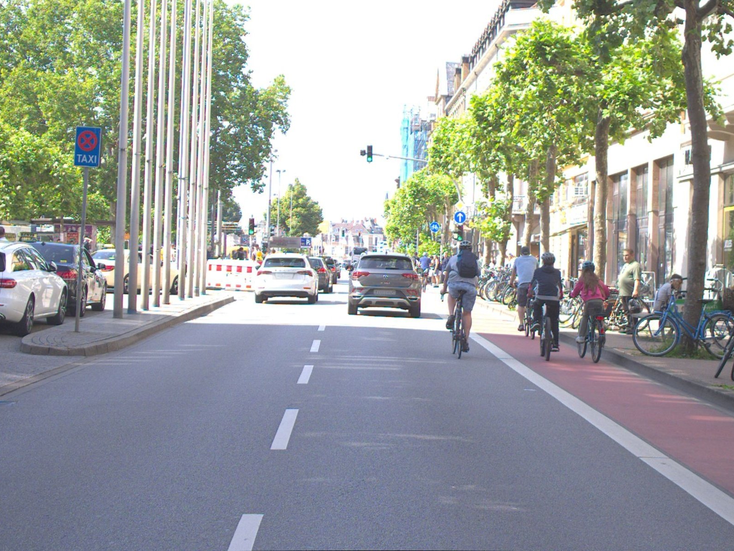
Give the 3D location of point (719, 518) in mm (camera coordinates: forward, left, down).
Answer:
(9647, -2159, 1480)

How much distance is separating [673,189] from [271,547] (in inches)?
1705

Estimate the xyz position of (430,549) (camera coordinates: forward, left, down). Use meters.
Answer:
(8.27, -0.33, 1.43)

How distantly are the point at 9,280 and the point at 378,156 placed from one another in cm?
5286

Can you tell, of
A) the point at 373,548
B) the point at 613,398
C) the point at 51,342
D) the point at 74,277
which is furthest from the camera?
the point at 74,277

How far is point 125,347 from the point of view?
77.3 feet

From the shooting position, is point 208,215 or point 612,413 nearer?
point 612,413

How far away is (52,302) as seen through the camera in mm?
26024

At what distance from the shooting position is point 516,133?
41.1 m

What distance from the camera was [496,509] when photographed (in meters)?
9.62

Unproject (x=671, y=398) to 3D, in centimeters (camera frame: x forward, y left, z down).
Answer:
(1842, -357, 143)

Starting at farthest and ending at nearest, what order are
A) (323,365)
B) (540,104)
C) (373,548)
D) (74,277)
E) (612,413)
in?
(540,104) > (74,277) > (323,365) > (612,413) > (373,548)

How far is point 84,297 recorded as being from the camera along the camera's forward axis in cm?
3043

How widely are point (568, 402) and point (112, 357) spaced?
816cm

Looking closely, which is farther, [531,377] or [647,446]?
[531,377]

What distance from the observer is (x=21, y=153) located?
53.0m

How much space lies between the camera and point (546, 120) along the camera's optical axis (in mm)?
35358

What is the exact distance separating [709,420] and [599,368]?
7.42 meters

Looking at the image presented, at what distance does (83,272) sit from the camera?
3026 cm

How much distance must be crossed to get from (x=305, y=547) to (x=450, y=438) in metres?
5.07

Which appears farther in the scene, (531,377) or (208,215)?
(208,215)

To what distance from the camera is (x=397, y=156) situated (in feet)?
252

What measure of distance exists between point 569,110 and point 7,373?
63.7 ft
